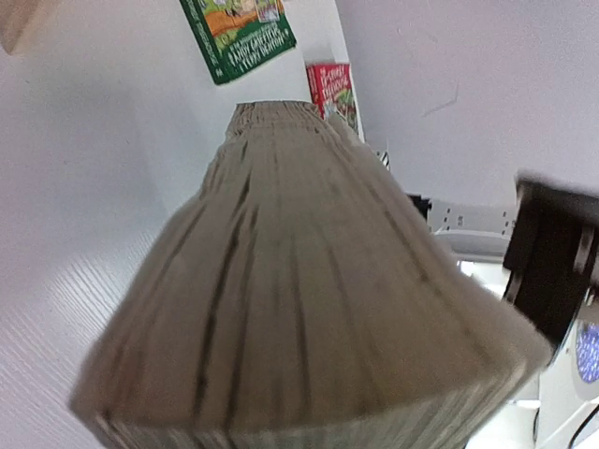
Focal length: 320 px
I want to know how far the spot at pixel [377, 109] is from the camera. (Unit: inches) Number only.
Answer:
28.2
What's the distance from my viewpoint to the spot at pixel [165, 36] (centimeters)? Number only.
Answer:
24.5
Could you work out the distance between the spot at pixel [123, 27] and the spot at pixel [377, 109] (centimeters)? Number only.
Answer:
62.4
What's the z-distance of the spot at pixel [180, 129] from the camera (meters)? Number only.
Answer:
0.275
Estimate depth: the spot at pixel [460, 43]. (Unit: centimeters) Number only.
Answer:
53.4
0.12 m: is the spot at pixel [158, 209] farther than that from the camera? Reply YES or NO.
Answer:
YES
